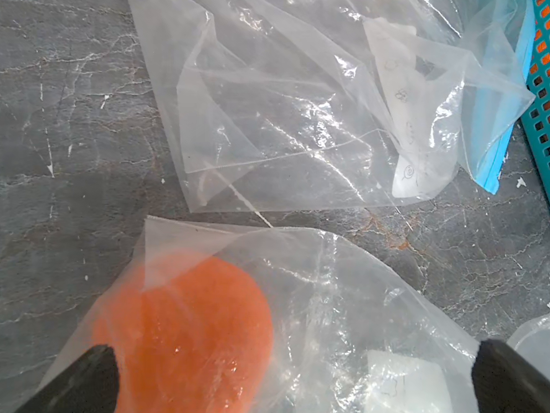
point (439, 289) distance to camera: 24 centimetres
point (488, 175) distance from lens: 22 centimetres
point (488, 357) vs point (170, 54) closest: point (488, 357)
